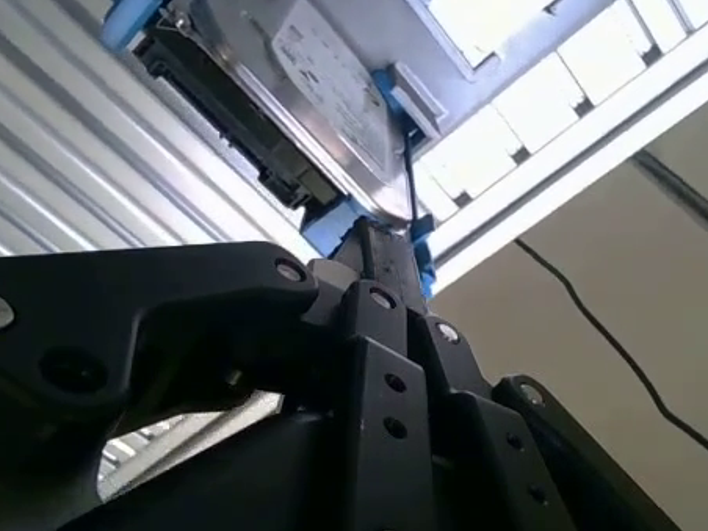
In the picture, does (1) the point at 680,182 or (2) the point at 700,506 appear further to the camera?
(2) the point at 700,506

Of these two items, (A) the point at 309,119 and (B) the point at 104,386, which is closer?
(B) the point at 104,386

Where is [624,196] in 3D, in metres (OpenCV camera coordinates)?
(0.507, -0.129, 1.164)

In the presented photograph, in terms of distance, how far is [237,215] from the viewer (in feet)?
1.181

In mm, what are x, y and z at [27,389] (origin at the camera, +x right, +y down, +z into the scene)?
(-35, 13, 65)

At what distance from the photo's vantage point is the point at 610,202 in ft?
3.855

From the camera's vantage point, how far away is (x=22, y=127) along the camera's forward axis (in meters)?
0.332

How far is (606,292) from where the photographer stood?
1.281 metres

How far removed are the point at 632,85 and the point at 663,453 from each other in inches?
60.28

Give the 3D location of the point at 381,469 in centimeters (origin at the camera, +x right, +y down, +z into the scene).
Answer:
(0.3, 2.5, 7.5)

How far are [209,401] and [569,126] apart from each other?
0.919 ft

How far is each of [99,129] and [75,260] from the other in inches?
10.76

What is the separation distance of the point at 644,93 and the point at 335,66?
0.169m

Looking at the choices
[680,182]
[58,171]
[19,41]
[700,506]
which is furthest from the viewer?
[700,506]

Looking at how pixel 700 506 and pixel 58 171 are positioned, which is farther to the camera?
pixel 700 506

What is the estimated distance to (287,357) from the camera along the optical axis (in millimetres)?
113

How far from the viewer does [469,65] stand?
30.0 centimetres

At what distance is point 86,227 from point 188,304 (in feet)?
0.992

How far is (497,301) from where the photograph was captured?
1324 mm

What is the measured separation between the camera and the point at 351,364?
9.5 cm

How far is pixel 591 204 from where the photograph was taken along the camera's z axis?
1179 mm

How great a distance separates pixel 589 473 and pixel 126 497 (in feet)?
0.233

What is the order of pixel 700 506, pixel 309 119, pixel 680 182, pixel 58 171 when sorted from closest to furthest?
1. pixel 309 119
2. pixel 58 171
3. pixel 680 182
4. pixel 700 506
